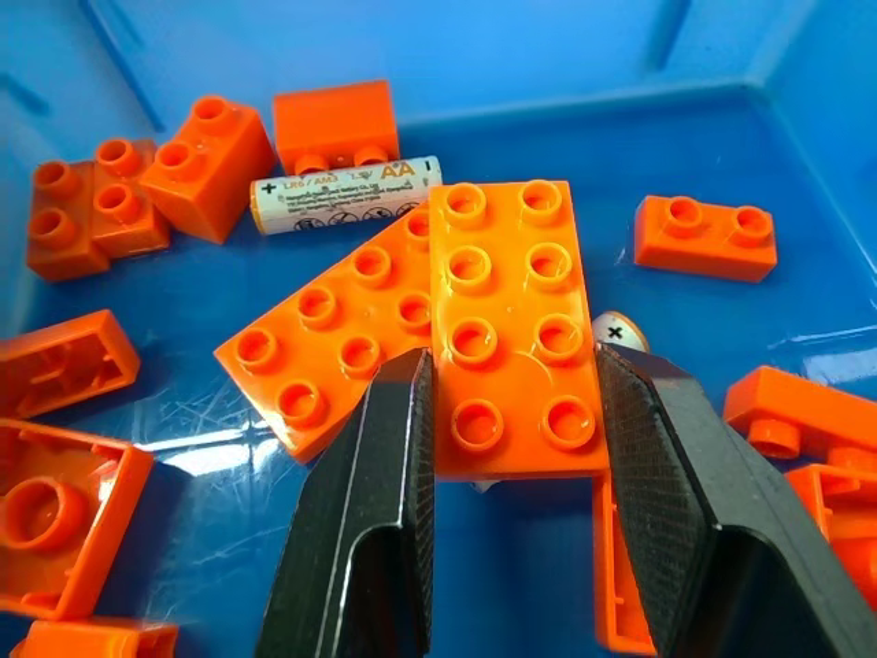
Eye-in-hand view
> For an observer way out past the battery at 385,191 and the rounded orange brick at 476,418, facing the camera, which would be the foreground object, the battery at 385,191 or the rounded orange brick at 476,418?
The battery.
> With a close-up lens at one fixed working distance, which of the orange plate at 518,414 or the rounded orange brick at 476,418 would take more scanning to image completely?
The orange plate.
> If a list named the orange plate at 518,414 as the compact one and the rounded orange brick at 476,418 as the bulky one, would the list contain an error?
Yes.
> A robot reported the battery at 385,191 as the more distant object compared with the rounded orange brick at 476,418. Was that report accurate?
Yes.
